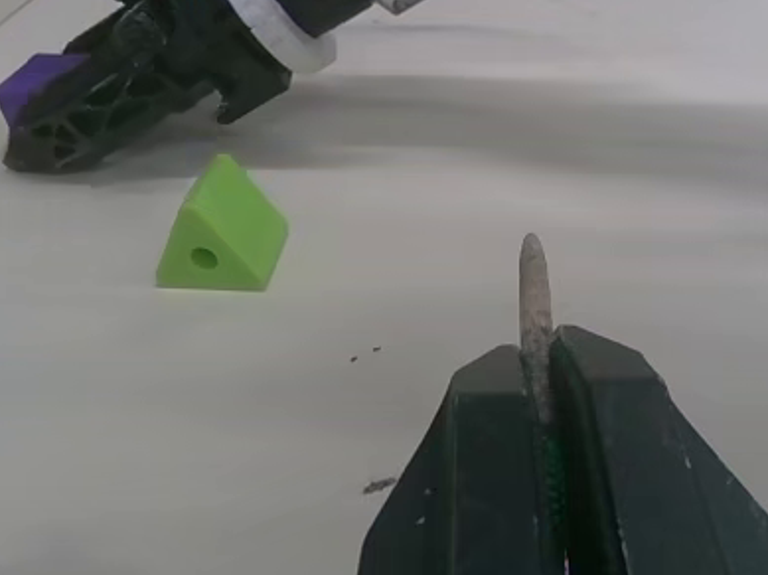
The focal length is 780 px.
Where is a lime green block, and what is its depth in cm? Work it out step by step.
Location: (226, 244)
Opposite edges: (178, 214), (279, 254)
Size in the image = √((279 - 178)² + (254 - 214)²) = 109 px
True size ≈ 3.2 cm
Depth = focal length × true size / size in the image = 780 × 3.2 / 109 = 22.9 cm
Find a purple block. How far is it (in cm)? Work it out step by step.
Location: (42, 68)
Opposite edges: (0, 109), (62, 55)
Size in the image = √((62 - 0)² + (109 - 55)²) = 82 px
True size ≈ 2.8 cm
Depth = focal length × true size / size in the image = 780 × 2.8 / 82 = 26.6 cm
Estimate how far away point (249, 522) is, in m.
0.164
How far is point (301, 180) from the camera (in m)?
0.263
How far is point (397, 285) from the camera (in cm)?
22.1
